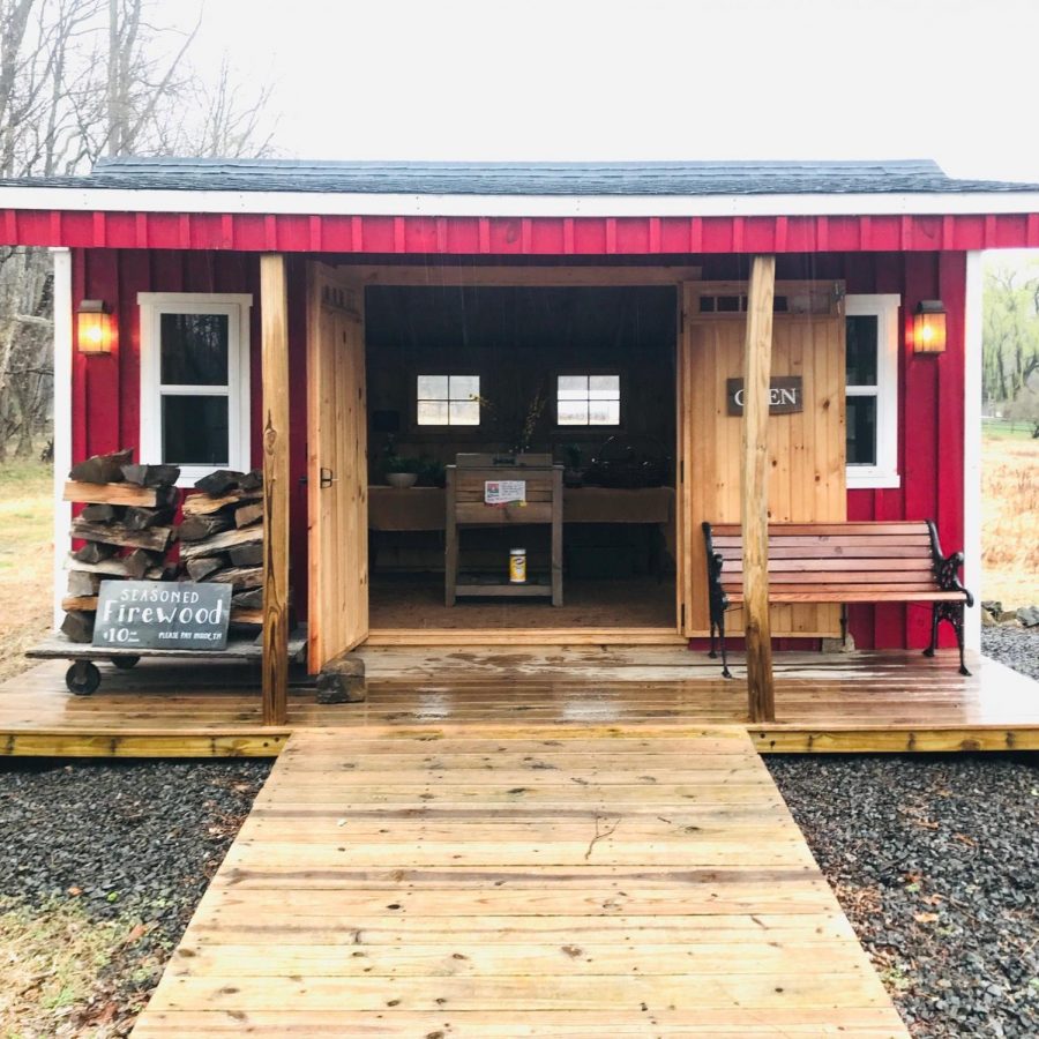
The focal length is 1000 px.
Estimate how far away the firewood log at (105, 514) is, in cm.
512.9
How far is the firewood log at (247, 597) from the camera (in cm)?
506.6
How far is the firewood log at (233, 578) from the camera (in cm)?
510.5
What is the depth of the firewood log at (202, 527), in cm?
512.9
